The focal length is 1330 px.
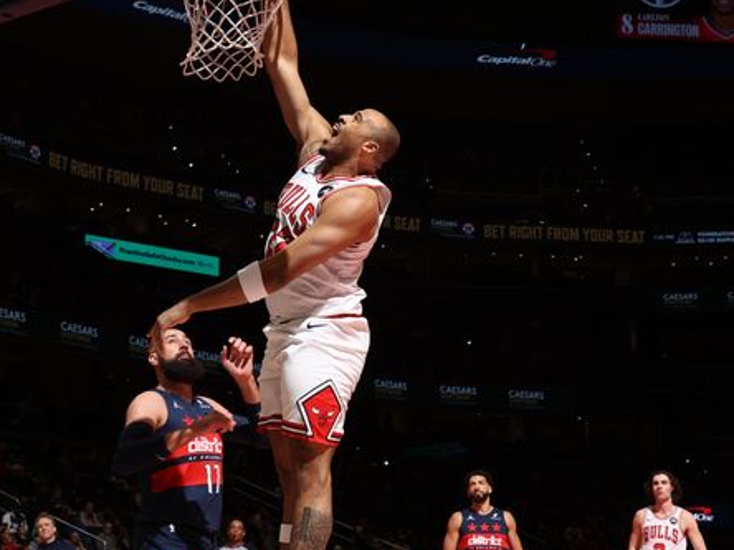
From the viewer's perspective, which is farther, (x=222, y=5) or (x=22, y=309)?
(x=22, y=309)

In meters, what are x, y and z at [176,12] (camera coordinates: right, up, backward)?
(-4.62, 6.35, -32.23)

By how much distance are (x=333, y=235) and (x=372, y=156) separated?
0.56 metres

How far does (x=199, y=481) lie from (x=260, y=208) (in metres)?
29.3

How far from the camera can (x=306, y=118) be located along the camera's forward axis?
21.4 ft

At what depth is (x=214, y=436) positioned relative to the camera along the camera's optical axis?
21.9 feet

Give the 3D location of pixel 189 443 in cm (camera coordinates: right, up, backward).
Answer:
(-87, -83, -649)

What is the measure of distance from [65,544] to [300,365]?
30.9 ft

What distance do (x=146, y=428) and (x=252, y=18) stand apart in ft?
8.17

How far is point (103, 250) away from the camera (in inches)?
1329

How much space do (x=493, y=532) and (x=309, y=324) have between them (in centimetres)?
756

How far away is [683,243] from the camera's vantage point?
132ft

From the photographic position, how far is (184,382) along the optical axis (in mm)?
6714

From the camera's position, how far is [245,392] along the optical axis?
6.06 m

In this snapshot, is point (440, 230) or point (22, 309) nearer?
point (22, 309)

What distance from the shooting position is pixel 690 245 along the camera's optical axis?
132 ft

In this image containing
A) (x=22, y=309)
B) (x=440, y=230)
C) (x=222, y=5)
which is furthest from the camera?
(x=440, y=230)

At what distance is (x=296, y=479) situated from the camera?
560 centimetres

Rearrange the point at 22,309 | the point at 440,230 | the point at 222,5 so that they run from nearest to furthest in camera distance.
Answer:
the point at 222,5 < the point at 22,309 < the point at 440,230

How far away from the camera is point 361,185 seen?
5718mm

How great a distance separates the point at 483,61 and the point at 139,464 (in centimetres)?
3243

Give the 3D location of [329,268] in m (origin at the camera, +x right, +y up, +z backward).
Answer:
(-0.16, 0.03, -5.69)
